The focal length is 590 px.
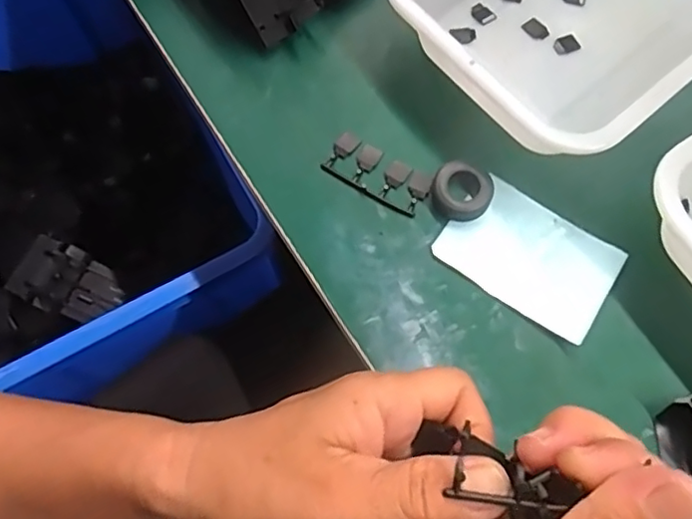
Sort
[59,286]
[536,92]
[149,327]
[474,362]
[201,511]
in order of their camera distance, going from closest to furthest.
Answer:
[201,511] < [474,362] < [536,92] < [149,327] < [59,286]

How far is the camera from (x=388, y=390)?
0.750 feet

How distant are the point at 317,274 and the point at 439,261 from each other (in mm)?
75

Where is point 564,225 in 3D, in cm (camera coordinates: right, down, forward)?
(14.0, -2.2, 37.0)

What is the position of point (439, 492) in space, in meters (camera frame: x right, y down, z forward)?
(0.032, 0.076, 0.204)

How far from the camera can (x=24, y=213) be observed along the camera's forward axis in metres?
0.737

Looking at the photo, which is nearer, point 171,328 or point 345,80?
point 345,80

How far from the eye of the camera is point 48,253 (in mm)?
728

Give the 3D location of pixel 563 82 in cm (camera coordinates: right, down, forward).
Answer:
(15.5, -12.7, 40.2)

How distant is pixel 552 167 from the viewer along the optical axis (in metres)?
0.409

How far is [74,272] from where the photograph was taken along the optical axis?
72.9 centimetres

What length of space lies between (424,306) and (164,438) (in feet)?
0.551

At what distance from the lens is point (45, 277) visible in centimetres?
72.0

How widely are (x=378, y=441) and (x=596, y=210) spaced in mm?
276

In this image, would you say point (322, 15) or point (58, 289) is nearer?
point (322, 15)

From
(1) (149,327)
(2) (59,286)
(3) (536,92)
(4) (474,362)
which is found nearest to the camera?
(4) (474,362)

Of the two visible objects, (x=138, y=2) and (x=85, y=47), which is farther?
(x=85, y=47)

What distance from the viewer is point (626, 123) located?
1.065ft

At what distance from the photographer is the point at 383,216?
0.375 metres

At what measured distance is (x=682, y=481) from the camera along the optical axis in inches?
6.82

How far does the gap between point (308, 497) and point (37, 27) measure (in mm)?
760

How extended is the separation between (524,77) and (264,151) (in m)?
0.190

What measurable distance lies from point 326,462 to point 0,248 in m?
0.655
